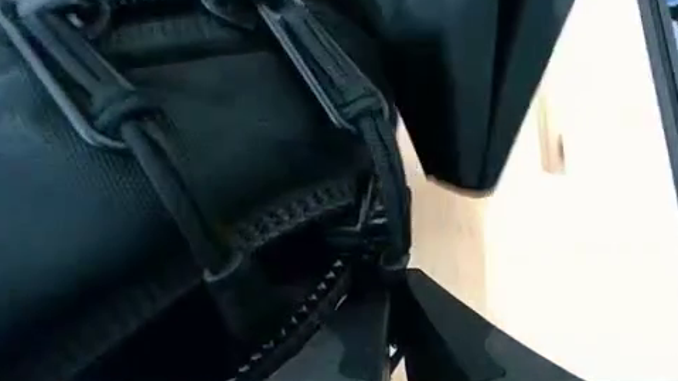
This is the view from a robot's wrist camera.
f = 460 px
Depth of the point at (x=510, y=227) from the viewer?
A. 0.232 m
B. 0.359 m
A
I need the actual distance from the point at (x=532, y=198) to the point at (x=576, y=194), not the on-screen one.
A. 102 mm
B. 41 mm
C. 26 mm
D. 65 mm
C
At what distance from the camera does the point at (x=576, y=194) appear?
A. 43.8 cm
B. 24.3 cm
B
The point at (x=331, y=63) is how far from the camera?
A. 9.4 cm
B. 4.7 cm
A
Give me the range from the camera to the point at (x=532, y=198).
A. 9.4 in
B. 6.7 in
A
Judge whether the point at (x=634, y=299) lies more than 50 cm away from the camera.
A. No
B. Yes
A
